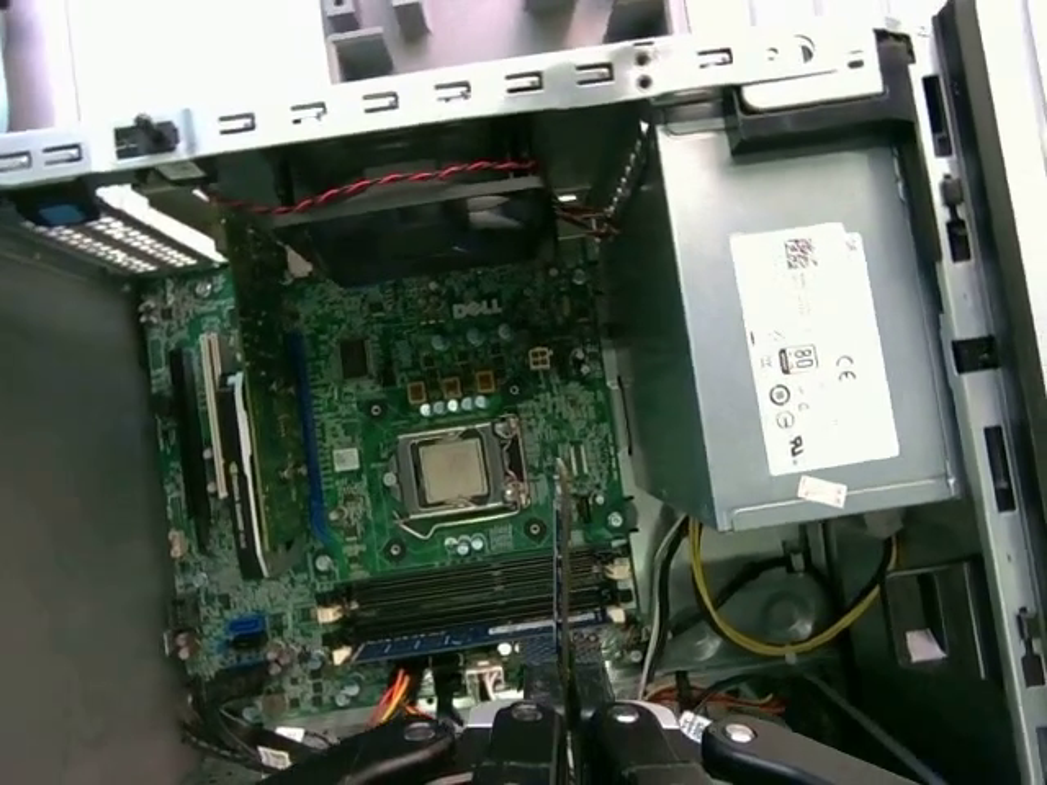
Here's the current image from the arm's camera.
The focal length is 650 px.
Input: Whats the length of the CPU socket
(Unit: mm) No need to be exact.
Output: 70 millimeters
